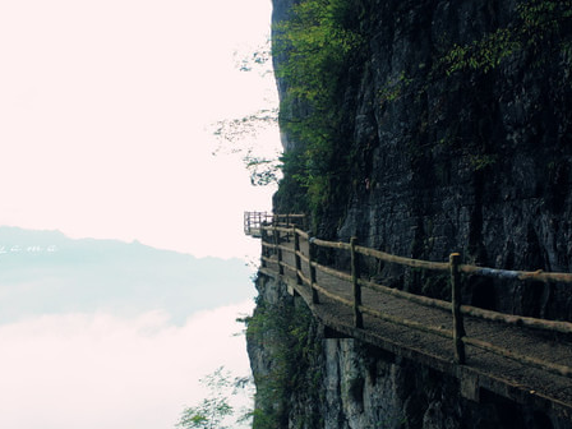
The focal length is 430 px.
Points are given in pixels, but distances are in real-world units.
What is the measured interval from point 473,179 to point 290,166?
8052 millimetres

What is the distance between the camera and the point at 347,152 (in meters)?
10.9

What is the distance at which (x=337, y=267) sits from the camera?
11571 mm

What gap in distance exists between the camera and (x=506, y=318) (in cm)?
406

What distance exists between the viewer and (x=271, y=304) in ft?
53.6

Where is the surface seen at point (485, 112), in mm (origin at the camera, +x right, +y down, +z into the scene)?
(3061, -1556, 6735)

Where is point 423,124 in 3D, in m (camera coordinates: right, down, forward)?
(2.53, -1.66, 8.08)

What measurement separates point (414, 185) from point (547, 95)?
299 centimetres

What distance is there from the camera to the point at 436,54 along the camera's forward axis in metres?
7.81

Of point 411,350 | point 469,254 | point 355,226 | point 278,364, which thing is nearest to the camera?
point 411,350

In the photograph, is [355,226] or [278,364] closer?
[355,226]

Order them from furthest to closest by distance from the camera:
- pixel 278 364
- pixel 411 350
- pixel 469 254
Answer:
pixel 278 364 → pixel 469 254 → pixel 411 350

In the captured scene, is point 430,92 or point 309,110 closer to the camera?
point 430,92

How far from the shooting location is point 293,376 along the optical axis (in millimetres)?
13950

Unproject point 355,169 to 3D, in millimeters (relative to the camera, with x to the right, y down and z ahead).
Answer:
(1659, -1081, 10387)

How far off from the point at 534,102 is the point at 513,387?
3.84 meters

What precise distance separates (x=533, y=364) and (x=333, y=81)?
8953 millimetres

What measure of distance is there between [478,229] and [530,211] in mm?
1034

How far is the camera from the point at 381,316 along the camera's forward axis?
5567 millimetres

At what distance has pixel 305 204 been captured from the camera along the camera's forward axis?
62.3 feet

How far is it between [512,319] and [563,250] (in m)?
1.90

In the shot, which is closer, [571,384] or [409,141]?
[571,384]

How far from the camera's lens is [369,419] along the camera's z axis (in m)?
8.54
